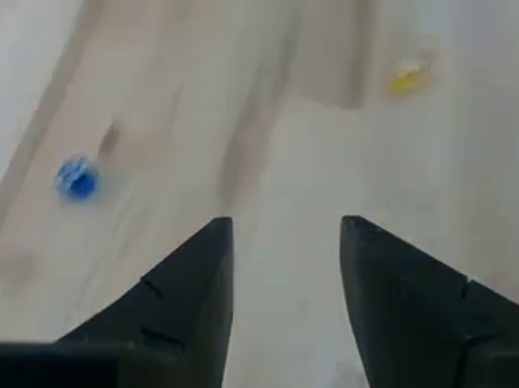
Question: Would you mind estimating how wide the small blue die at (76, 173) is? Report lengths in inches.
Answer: 0.8 inches

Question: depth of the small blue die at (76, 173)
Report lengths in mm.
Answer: 253 millimetres

